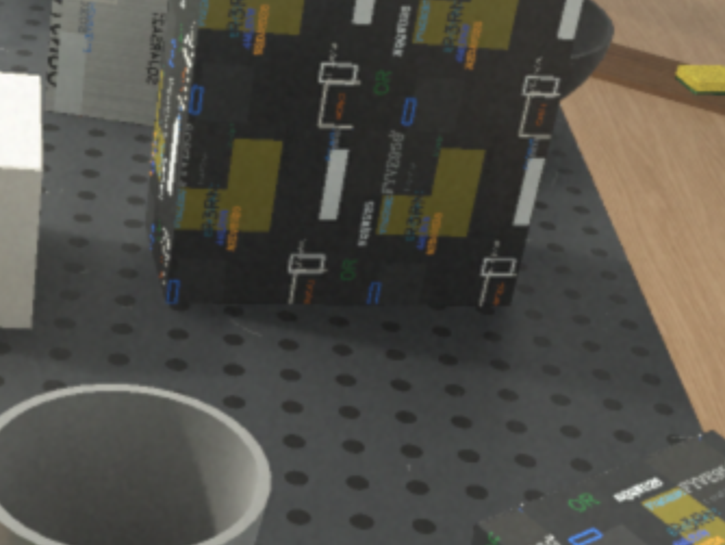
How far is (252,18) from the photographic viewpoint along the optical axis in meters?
0.626

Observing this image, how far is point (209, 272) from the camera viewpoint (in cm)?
68.0

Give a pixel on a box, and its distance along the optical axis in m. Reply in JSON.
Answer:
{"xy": [359, 68], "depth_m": 0.648}

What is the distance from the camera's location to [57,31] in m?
0.807

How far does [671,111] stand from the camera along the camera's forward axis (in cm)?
265.8

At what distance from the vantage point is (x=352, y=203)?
0.680 metres

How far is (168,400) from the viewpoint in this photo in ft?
1.386

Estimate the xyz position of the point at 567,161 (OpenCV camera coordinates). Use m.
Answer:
(0.115, -0.062, 0.884)

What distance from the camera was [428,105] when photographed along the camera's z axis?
2.180ft

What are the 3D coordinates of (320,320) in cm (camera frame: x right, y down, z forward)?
(-1.8, 2.1, 69.2)

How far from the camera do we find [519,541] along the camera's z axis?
0.465m
